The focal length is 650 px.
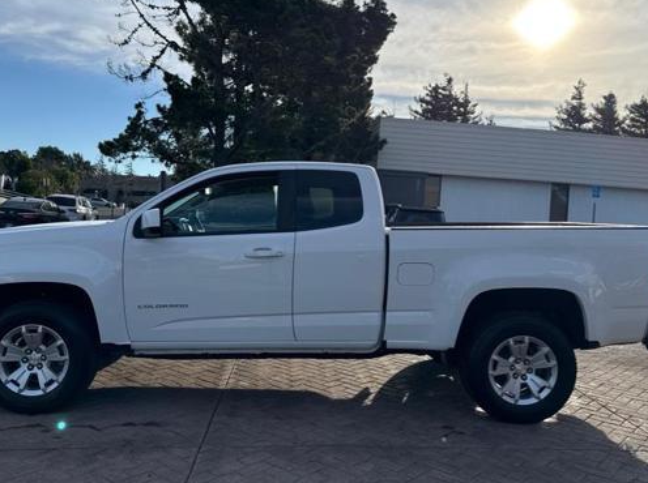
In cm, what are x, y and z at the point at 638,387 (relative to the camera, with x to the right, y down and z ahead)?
(304, 140, 644)

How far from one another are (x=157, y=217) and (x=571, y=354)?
11.1 ft

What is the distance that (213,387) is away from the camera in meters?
5.96

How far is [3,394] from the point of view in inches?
197

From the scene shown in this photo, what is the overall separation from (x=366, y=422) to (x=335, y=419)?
248mm

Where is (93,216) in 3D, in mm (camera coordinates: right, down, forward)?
(-11511, -1275, 32089)

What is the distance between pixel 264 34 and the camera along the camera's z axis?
20.3 metres

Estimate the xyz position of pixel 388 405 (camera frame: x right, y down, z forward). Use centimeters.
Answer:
(55, 139, 560)

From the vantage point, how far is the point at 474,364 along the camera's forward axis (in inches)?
201

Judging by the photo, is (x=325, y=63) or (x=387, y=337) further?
(x=325, y=63)

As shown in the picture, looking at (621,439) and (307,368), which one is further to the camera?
(307,368)

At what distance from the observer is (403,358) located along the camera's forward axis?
23.8 ft

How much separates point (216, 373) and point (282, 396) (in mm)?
951

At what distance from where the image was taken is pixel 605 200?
24739mm

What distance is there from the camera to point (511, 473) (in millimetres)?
4271

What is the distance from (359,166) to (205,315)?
175cm

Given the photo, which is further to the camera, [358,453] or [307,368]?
[307,368]

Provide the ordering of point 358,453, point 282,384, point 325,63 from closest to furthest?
point 358,453 < point 282,384 < point 325,63

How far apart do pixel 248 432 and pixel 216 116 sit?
16.6 meters

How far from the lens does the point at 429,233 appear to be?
5084mm

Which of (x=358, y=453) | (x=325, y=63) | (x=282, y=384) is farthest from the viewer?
(x=325, y=63)

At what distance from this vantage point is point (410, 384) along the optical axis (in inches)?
247

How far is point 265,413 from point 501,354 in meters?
1.93
